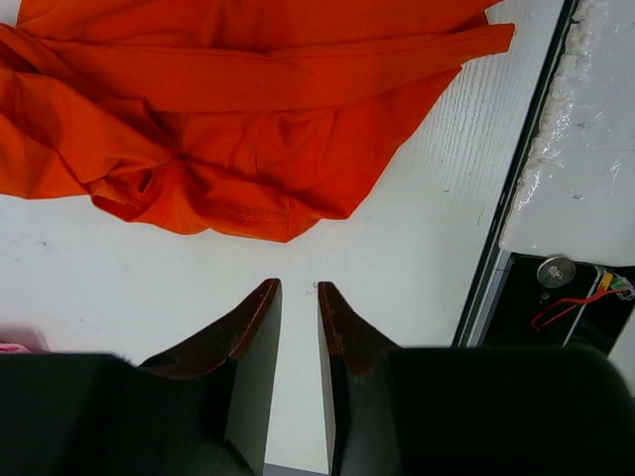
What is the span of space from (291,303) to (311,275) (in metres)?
0.040

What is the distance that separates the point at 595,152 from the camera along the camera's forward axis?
0.912ft

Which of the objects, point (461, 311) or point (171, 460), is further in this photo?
point (461, 311)

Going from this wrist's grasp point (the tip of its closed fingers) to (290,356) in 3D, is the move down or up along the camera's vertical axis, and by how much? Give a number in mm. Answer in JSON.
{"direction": "down", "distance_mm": 102}

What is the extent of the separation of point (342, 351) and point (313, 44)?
0.240 m

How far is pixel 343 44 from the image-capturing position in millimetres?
258

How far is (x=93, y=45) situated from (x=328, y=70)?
174 millimetres

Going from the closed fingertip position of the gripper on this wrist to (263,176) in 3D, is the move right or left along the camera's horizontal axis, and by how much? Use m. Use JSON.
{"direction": "left", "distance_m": 0.035}

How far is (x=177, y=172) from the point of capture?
307 millimetres

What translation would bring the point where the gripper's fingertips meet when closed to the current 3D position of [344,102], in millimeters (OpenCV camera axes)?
(28, -118, 128)

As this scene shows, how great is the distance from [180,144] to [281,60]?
107 millimetres

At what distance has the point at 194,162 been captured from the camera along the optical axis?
12.42 inches

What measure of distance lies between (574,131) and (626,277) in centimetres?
13.6

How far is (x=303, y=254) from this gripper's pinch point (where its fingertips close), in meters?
0.201

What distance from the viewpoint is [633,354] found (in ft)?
1.145

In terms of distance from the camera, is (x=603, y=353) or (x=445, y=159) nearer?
(x=445, y=159)

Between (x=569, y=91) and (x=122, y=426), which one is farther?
(x=569, y=91)

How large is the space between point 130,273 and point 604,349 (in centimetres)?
45.7

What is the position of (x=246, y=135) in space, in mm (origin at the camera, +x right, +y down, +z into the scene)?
(-52, -85, 302)

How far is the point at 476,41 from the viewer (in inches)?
9.59

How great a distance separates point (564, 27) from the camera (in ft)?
0.815

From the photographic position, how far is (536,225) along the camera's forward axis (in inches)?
12.16

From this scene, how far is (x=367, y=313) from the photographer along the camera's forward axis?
0.371 meters

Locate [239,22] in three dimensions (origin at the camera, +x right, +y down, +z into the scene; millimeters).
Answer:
(-51, -153, 266)

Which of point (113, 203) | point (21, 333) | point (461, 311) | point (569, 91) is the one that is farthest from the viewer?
point (21, 333)

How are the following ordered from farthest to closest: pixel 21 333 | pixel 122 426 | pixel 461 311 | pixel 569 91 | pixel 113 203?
pixel 21 333, pixel 461 311, pixel 113 203, pixel 569 91, pixel 122 426

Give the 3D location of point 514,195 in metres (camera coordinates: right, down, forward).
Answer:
(0.158, -0.038, 0.302)
